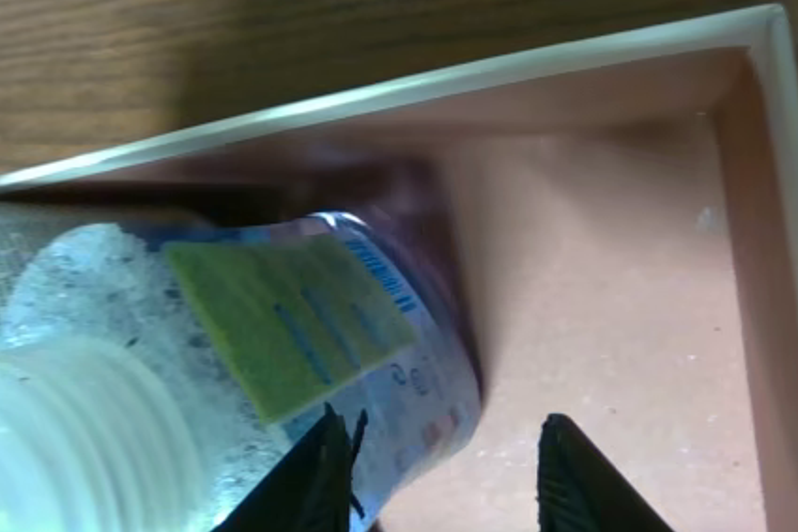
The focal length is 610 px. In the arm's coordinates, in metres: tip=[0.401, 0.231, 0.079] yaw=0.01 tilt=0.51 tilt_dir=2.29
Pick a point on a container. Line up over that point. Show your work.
Container: pixel (590, 170)
Going straight down, the gripper lands at: (548, 347)
Error right in the image: about 0.012 m
Error up in the image: about 0.051 m
Image right, in the arm's axes = (cos(yaw), sin(yaw)) = (cos(0.01), sin(0.01)) = (1.000, 0.010)
Image up, in the arm's axes = (-sin(yaw), cos(yaw)) = (-0.010, 1.000)
Move = error right * image right + error up * image up = 0.012 * (1.000, 0.010) + 0.051 * (-0.010, 1.000) = (0.011, 0.051) m
Goal = tip + move = (0.401, 0.231) + (0.011, 0.051) = (0.412, 0.282) m
Distance to move = sqrt(0.011^2 + 0.051^2) = 0.052 m
Lined up to begin with (within 0.02 m)? 0.052 >= 0.02, so no
